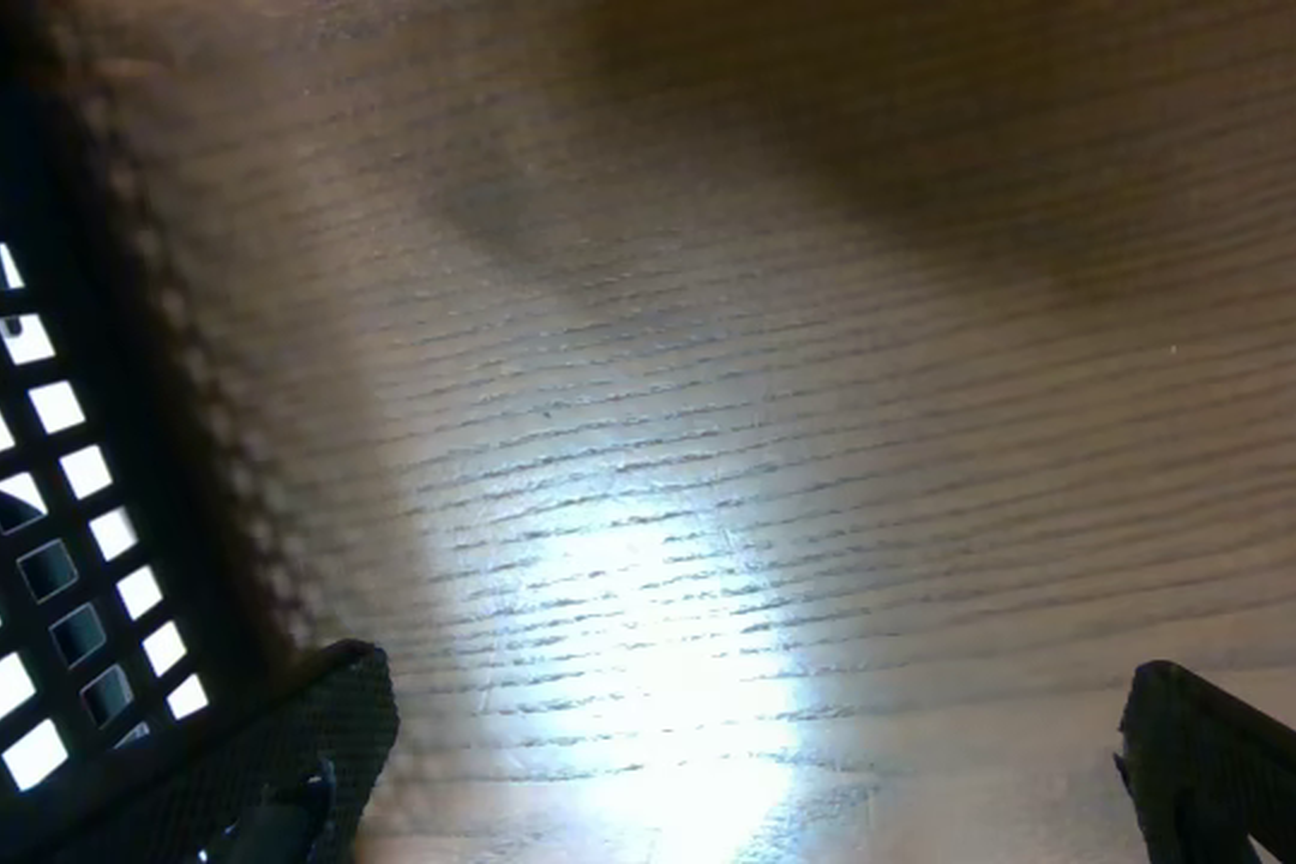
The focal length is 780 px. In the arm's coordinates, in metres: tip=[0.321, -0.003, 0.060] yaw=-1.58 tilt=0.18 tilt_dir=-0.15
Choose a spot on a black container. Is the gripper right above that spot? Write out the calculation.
Black container: pixel (49, 577)
Spot straight below the gripper: (743, 505)
Error right in the image: about -0.117 m
Error up in the image: about 0.001 m
Image right, in the arm's axes = (cos(yaw), sin(yaw)) = (cos(-1.58), sin(-1.58)) = (-0.009, -1.000)
Image up, in the arm's axes = (-sin(yaw), cos(yaw)) = (1.000, -0.009)
Move = error right * image right + error up * image up = -0.117 * (-0.009, -1.000) + 0.001 * (1.000, -0.009) = (0.002, 0.117) m
New position = tip + move = (0.321, -0.003) + (0.002, 0.117) = (0.323, 0.114) m
Distance to move = sqrt(0.002^2 + 0.117^2) = 0.117 m
Lined up (within 0.02 m)? 0.117 >= 0.02, so no
